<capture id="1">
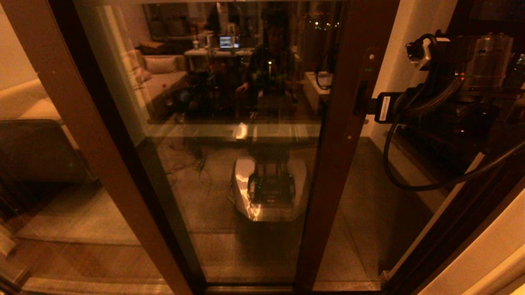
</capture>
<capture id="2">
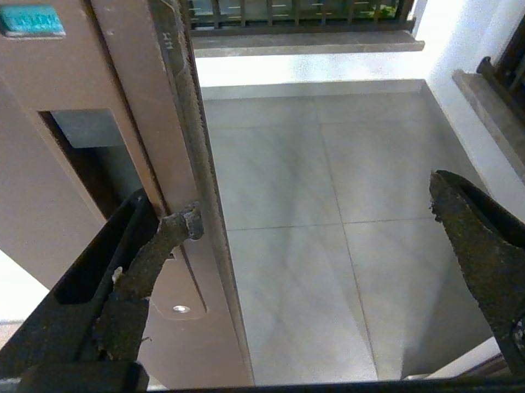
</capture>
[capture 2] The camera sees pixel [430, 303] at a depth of 97 cm.
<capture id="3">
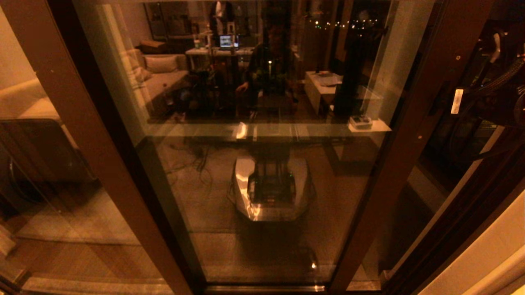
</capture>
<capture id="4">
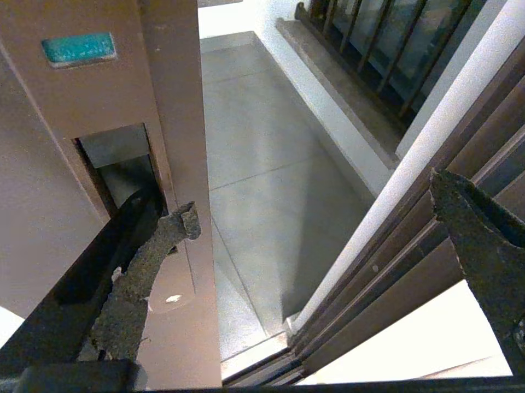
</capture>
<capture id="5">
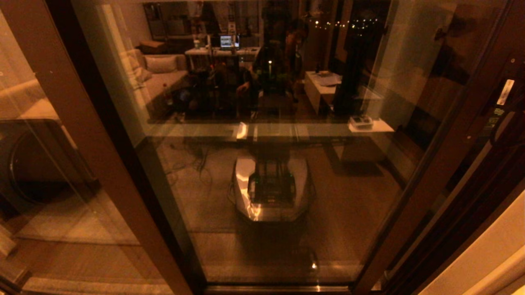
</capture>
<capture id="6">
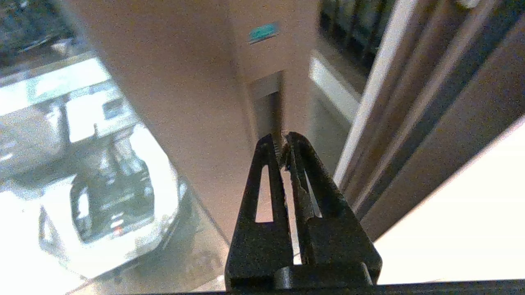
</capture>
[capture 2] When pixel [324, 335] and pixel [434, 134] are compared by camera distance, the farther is pixel [434, 134].
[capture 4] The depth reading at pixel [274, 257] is 105 cm.
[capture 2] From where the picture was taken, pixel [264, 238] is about 110 cm away.
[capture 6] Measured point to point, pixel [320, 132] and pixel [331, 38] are 39 cm apart.
